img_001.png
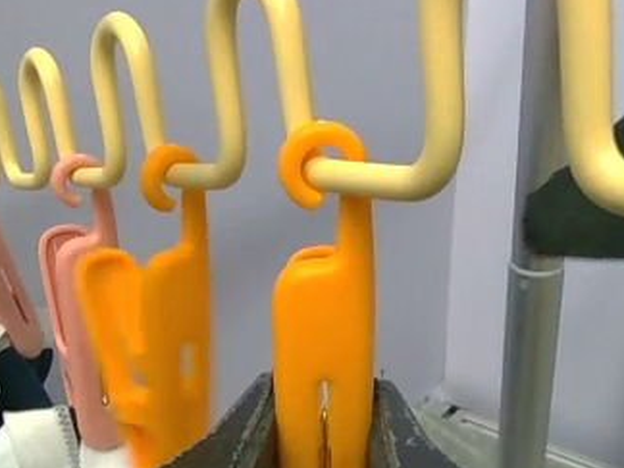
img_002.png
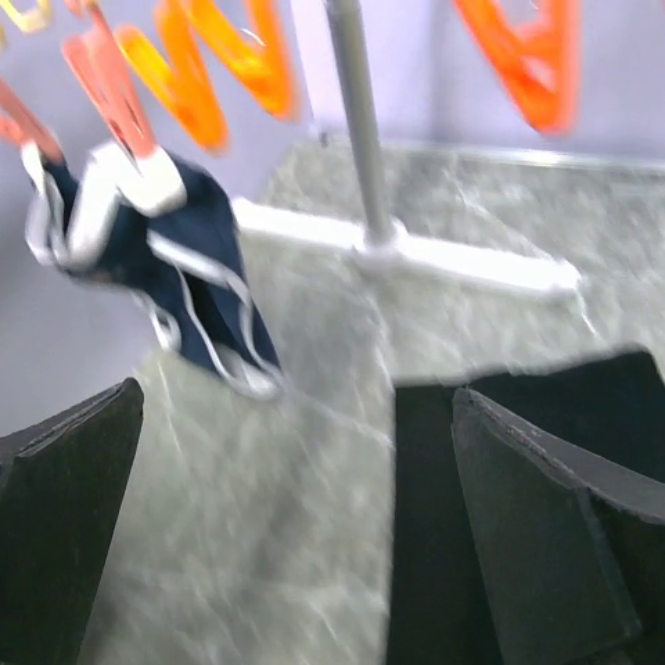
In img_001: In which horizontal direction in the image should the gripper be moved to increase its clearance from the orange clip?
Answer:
right
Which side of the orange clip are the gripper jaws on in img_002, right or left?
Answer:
left
